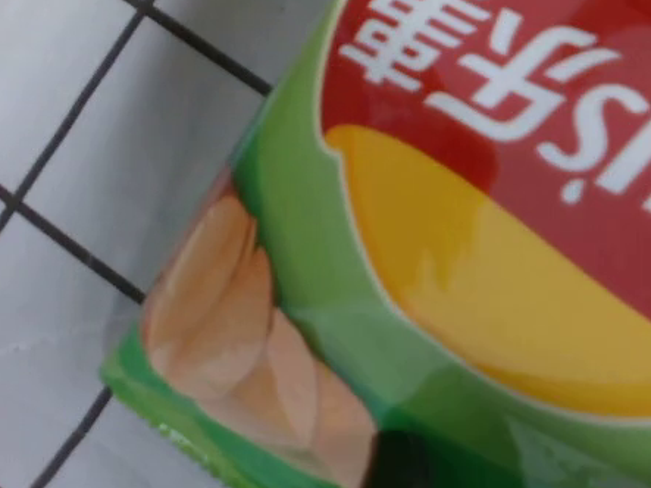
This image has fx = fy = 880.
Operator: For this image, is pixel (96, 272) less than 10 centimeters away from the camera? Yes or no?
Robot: no
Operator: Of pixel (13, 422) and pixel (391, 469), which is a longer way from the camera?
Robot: pixel (13, 422)
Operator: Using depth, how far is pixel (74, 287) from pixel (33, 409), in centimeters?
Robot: 2.7
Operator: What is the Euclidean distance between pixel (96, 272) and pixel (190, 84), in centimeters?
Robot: 4.4
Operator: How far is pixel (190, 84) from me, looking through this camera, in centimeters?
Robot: 18.8
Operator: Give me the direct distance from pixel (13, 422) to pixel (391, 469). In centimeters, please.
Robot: 11.6
